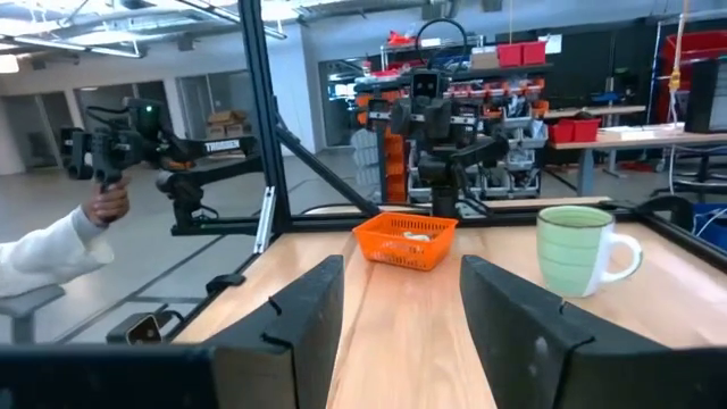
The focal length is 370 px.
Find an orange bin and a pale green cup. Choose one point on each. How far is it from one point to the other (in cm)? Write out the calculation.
Orange bin: pixel (387, 248), depth ≈ 59.6 cm
Pale green cup: pixel (576, 236), depth ≈ 43.6 cm
Difference across the image ≈ 21.7 cm
Depth difference = 59.6 - 43.6 = 16.0 cm
Straight-line distance = √(difference across the image² + depth difference²) = √(21.7² + 16.0²) = 27.0 cm
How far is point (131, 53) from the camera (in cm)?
485.1
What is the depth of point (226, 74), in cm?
489.1
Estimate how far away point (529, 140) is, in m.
2.022
